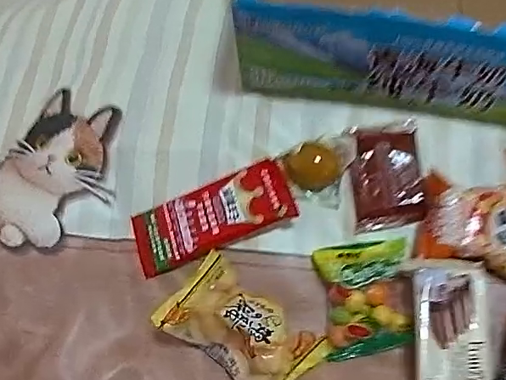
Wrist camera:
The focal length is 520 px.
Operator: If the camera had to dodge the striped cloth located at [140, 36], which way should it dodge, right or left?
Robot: right
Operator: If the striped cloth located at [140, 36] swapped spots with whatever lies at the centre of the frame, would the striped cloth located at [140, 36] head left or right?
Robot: right
